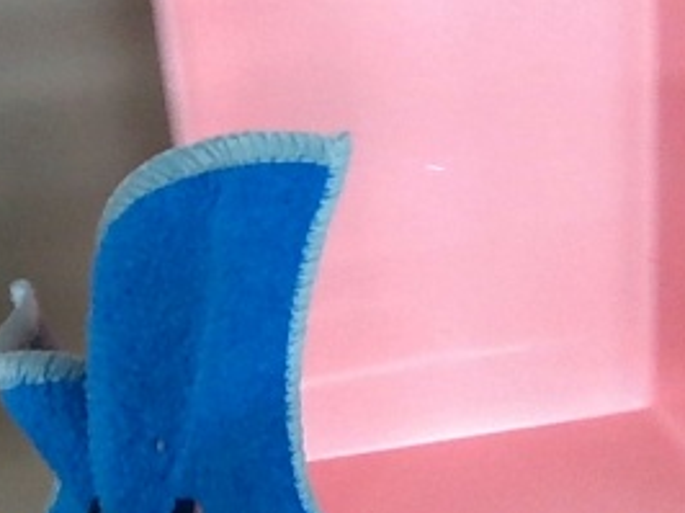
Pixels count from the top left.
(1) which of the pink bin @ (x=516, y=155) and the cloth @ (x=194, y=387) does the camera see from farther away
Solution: The pink bin.
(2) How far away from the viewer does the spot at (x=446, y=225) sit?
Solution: 51 cm.
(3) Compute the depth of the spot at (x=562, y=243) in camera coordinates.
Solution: 53 cm.
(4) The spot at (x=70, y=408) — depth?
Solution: 18 cm.
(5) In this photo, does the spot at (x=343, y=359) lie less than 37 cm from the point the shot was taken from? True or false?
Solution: False.
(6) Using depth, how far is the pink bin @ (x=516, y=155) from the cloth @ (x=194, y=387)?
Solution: 36 cm.
